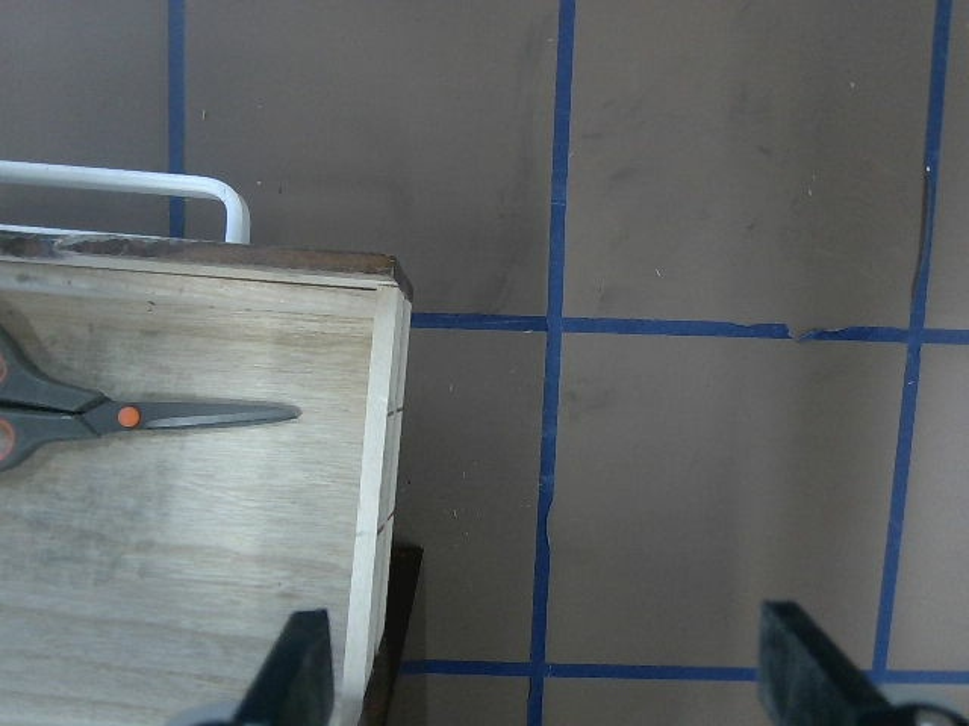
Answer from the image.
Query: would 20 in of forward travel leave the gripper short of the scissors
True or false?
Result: false
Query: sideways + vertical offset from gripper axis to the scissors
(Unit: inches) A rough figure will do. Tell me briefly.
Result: You'd go 9 in to the left and 1 in up.
